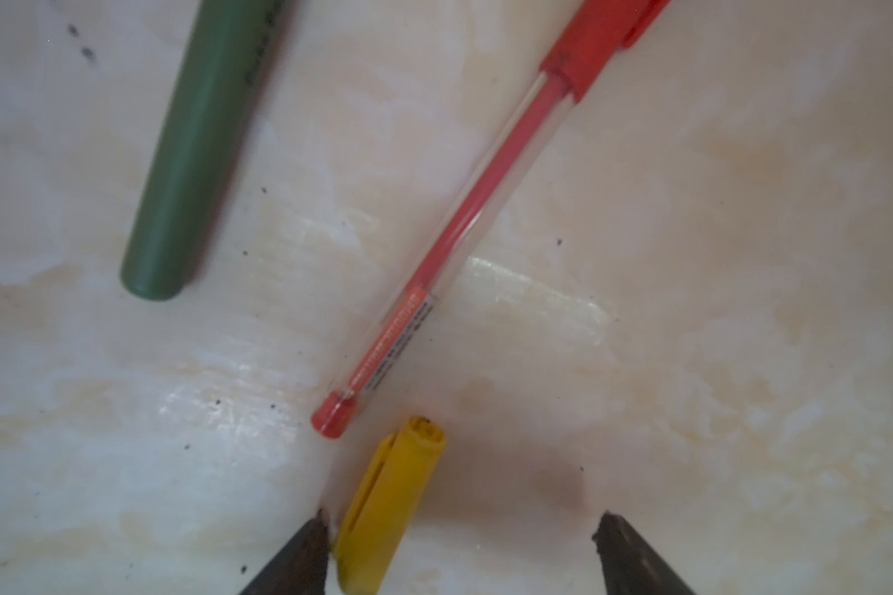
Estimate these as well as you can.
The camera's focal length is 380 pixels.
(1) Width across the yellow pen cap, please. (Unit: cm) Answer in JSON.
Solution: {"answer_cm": 1.4}
